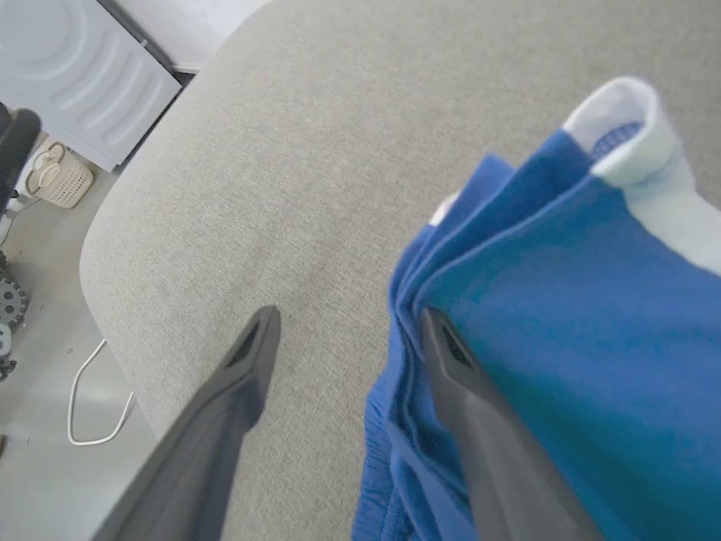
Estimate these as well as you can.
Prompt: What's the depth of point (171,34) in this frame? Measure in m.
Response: 1.131

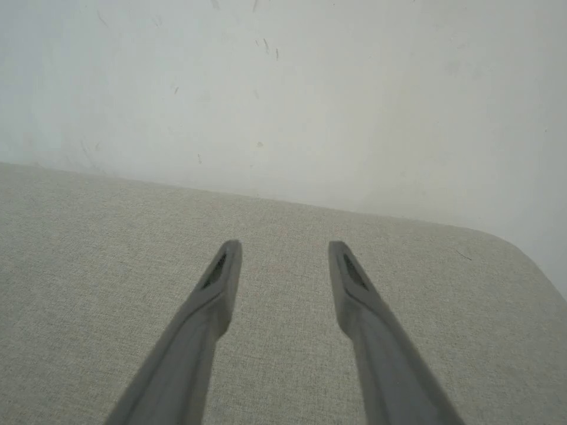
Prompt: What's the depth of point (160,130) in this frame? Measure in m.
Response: 0.570

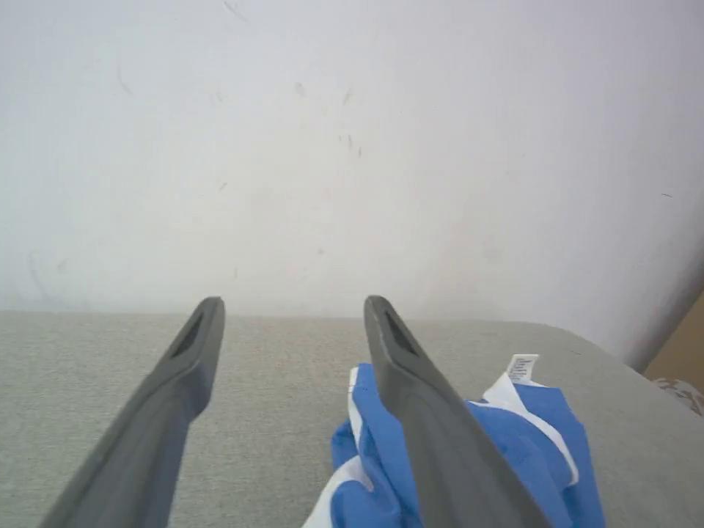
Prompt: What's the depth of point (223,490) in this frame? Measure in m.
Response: 0.211

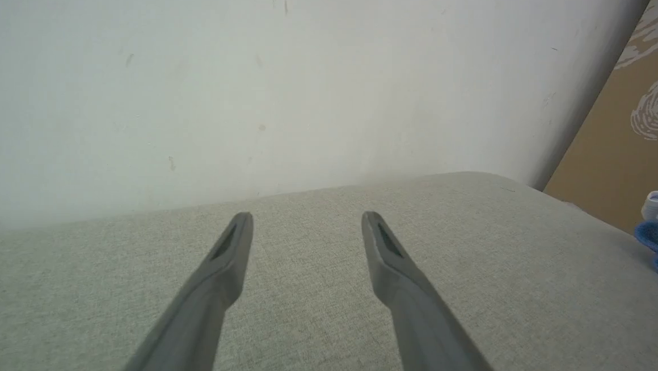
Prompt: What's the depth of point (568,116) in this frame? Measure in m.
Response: 0.829

